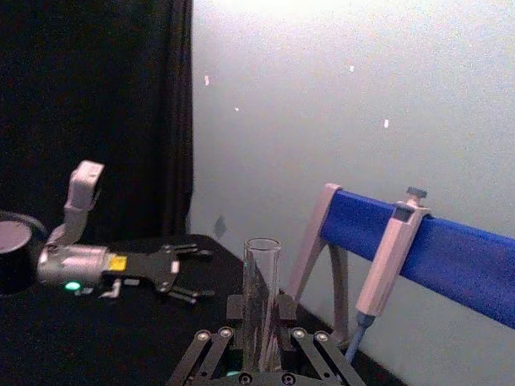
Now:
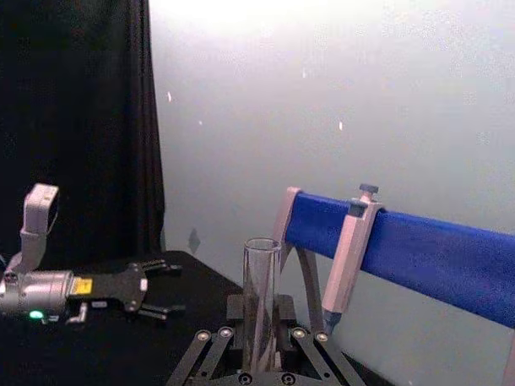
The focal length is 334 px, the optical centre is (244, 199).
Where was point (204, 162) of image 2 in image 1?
[238, 149]
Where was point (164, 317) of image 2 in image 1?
[193, 300]
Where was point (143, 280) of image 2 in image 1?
[175, 263]
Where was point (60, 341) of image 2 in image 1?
[90, 312]
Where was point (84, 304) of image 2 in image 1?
[117, 280]
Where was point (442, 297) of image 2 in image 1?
[489, 313]
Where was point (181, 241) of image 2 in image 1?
[207, 226]
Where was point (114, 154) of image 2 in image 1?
[148, 135]
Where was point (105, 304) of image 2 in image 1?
[137, 282]
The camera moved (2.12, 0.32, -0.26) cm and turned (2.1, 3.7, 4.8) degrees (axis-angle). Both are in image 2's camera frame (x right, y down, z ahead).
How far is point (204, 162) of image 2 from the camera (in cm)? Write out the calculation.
Same point in image 1: (238, 149)
Lens distortion: small
Without the rotation = (238, 149) rotated by (-2.1, -3.7, -4.8) degrees = (213, 163)
Shift in x = 213 - 204 = 9 px, too small to triangulate
Estimated depth ~ 84.7 cm
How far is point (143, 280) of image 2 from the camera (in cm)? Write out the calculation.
Same point in image 1: (175, 263)
Lens distortion: small
Without the rotation = (175, 263) rotated by (-2.1, -3.7, -4.8) degrees = (158, 283)
Shift in x = 158 - 143 = 15 px
Pixels from centre = 158 - 244 = -86 px
Depth = (focal length * move right - pixels from centre * move ahead) / shift = (334 * 2.12 - (-86) * (-0.26)) / 15 = (708.08 - 22.36) / 15 = 685.72 / 15 = 45.7 cm
